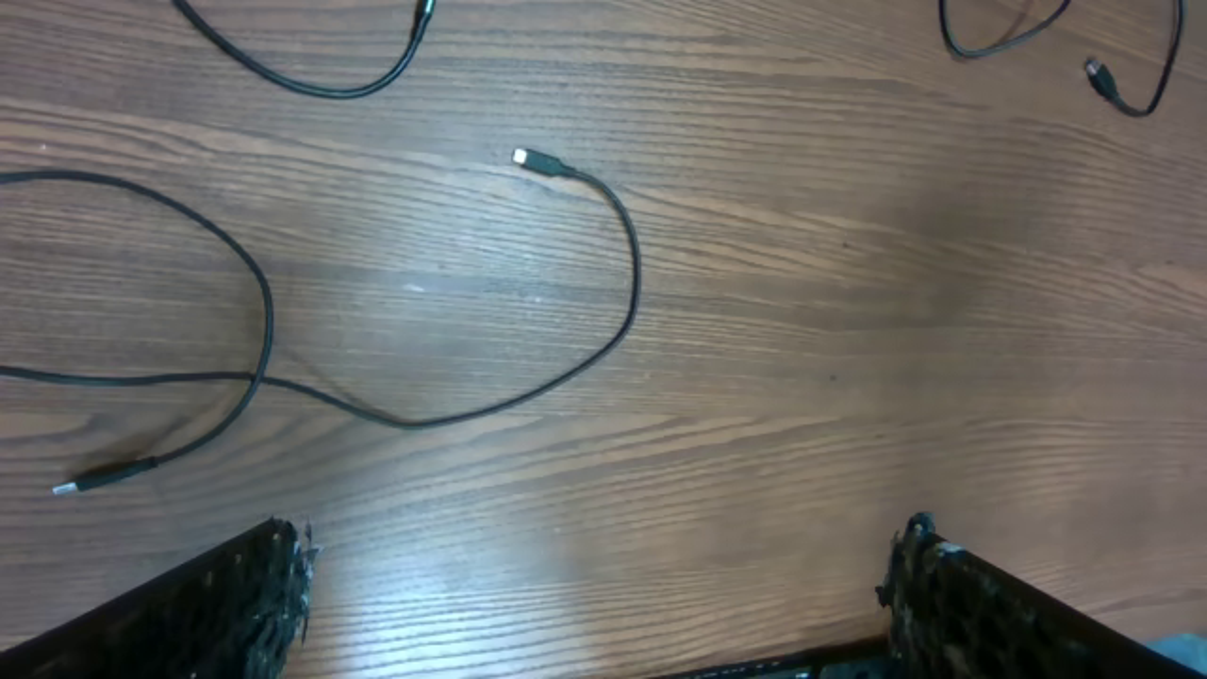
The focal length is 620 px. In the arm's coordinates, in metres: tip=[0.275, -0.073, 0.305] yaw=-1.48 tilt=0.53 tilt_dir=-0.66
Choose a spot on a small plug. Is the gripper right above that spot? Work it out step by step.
Small plug: at (530, 159)
Going straight down, the gripper lands at: (417, 357)
Offset right in the picture ≈ 0.072 m
Offset up in the picture ≈ 0.128 m
Picture right, in the arm's axes = (cos(yaw), sin(yaw)) = (cos(-1.48), sin(-1.48)) = (0.091, -0.996)
Picture up, in the arm's axes = (-sin(yaw), cos(yaw)) = (0.996, 0.091)
Move = offset right × picture right + offset up × picture up = 0.072 × (0.091, -0.996) + 0.128 × (0.996, 0.091) = (0.134, -0.060) m
Goal = tip + move = (0.275, -0.073) + (0.134, -0.060) = (0.409, -0.133) m
Length of the move = √(0.134² + (-0.060)²) = 0.147 m
Lined up (within 0.02 m)? 0.147 ≥ 0.02, so no
